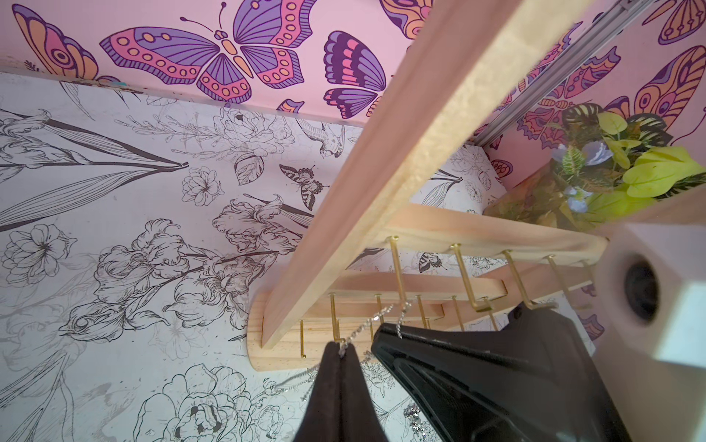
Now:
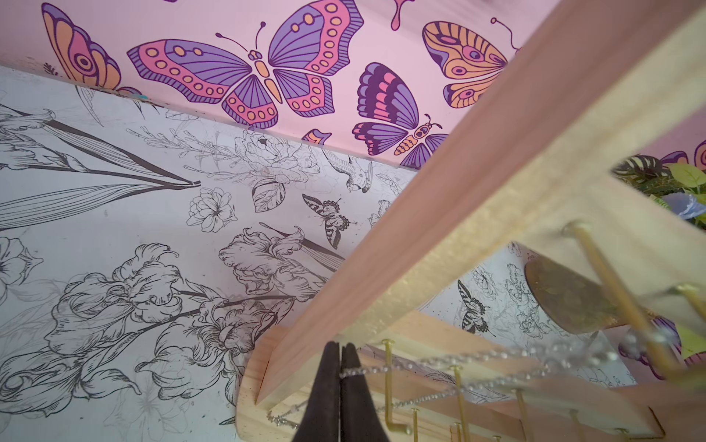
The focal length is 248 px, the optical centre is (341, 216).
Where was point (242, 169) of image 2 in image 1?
[223, 147]
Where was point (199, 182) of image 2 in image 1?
[187, 163]
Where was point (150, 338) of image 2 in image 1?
[169, 288]
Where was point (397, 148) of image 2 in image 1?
[368, 110]
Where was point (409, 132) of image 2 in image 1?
[378, 93]
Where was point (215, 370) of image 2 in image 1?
[221, 307]
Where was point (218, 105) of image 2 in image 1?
[194, 85]
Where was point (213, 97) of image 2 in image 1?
[187, 78]
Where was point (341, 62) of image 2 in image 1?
[304, 34]
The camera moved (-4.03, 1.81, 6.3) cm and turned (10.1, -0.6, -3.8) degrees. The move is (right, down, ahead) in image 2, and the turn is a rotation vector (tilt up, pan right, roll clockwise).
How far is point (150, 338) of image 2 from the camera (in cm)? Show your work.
In image 1: (169, 288)
Lens distortion: small, but non-square pixels can throw off triangulation
Depth by eye ~ 21.8 cm
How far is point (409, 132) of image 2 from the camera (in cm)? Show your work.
In image 1: (378, 93)
Lens distortion: small, but non-square pixels can throw off triangulation
Depth by eye ~ 51.9 cm
